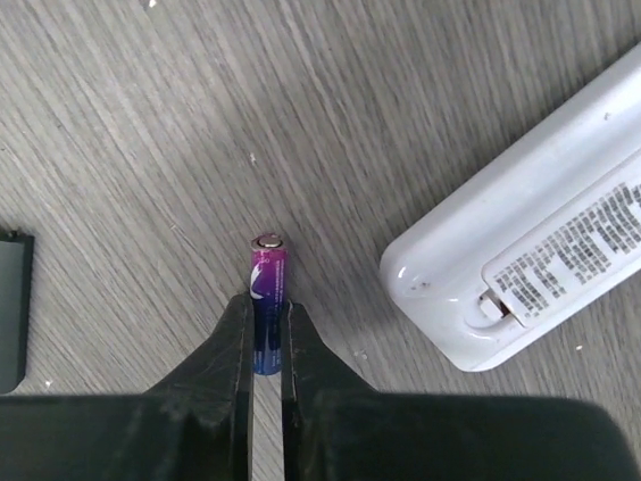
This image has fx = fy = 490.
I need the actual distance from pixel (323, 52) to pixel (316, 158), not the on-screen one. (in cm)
About 2.7 cm.

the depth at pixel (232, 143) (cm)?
About 13.0 cm.

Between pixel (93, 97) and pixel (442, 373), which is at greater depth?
Pixel (442, 373).

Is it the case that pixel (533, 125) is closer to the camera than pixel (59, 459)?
No.

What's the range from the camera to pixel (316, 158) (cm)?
About 13.4 cm.

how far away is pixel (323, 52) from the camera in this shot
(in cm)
About 12.4 cm.

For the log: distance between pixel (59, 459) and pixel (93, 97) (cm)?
About 11.3 cm.

